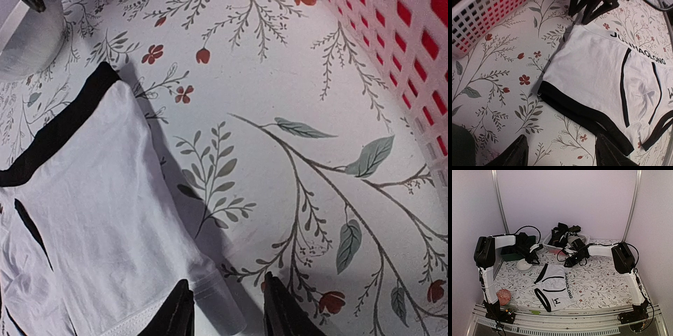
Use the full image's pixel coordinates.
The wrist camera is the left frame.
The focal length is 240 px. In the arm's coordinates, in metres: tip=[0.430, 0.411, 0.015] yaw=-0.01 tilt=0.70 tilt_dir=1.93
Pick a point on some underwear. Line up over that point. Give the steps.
Underwear: at (91, 211)
Where the gripper would land: (230, 285)
Gap right in the picture ≈ -0.091 m
Gap up in the picture ≈ 0.034 m
Picture right, in the arm's axes = (cos(yaw), sin(yaw)) = (cos(-0.01), sin(-0.01)) = (1.000, -0.010)
Picture up, in the arm's axes = (-sin(yaw), cos(yaw)) = (0.010, 1.000)
Move = gap right · picture right + gap up · picture up = -0.091 · (1.000, -0.010) + 0.034 · (0.010, 1.000) = (-0.091, 0.035) m
New position = tip + move = (0.430, 0.411) + (-0.091, 0.035) = (0.339, 0.446) m
Distance to move = √((-0.091)² + 0.035²) = 0.097 m
Already lined up (within 0.02 m)? 0.097 ≥ 0.02, so no
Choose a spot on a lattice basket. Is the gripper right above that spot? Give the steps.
Lattice basket: at (413, 84)
Where the gripper would land: (230, 285)
Gap right in the picture ≈ 0.073 m
Gap up in the picture ≈ 0.068 m
Picture right, in the arm's axes = (cos(yaw), sin(yaw)) = (cos(-0.01), sin(-0.01)) = (1.000, -0.010)
Picture up, in the arm's axes = (-sin(yaw), cos(yaw)) = (0.010, 1.000)
Move = gap right · picture right + gap up · picture up = 0.073 · (1.000, -0.010) + 0.068 · (0.010, 1.000) = (0.074, 0.067) m
New position = tip + move = (0.430, 0.411) + (0.074, 0.067) = (0.504, 0.478) m
Distance to move = √(0.074² + 0.067²) = 0.100 m
Lined up (within 0.02 m)? 0.100 ≥ 0.02, so no
